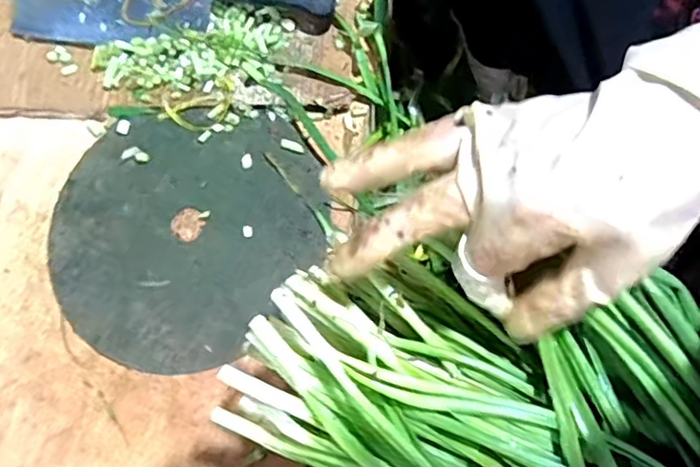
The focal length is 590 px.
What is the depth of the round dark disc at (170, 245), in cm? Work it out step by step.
Opposite edges: (48, 245), (326, 245)
Physical span ≈ 21.2 cm
Span in pixels = 326 − 48 = 278 px
Depth = focal length × physical span / span in pixels = 590 × 21.2 / 278 = 45.0 cm
